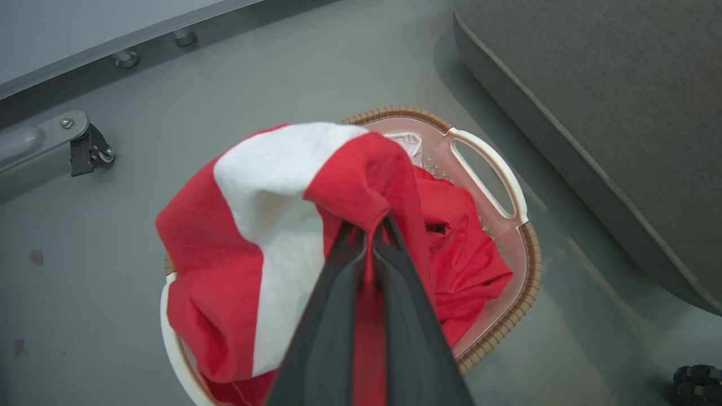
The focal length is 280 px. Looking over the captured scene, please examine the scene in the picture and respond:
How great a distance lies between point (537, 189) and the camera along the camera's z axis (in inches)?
17.08

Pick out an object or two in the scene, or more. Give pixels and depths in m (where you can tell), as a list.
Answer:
- basket (489, 169)
- red-and-white garment (264, 225)
- seat (593, 84): 0.285 m

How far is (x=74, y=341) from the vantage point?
31.5 cm

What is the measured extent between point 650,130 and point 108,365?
0.65m

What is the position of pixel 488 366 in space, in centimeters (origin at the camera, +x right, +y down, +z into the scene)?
(15.7, 22.2, 34.0)

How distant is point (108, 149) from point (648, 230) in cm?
71.4

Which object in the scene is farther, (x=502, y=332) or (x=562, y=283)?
(x=562, y=283)

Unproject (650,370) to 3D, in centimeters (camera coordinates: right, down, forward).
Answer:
(38.5, 24.4, 34.4)

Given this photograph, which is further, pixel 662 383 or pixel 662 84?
pixel 662 383

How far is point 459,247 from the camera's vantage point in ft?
0.80

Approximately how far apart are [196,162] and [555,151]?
0.52m

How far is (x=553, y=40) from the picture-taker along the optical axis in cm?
29.8

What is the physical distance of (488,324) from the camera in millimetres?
232

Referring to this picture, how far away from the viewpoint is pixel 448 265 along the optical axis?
236mm

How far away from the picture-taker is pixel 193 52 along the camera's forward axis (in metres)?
0.49

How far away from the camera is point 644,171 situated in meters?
0.28

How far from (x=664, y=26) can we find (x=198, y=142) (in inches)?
21.89
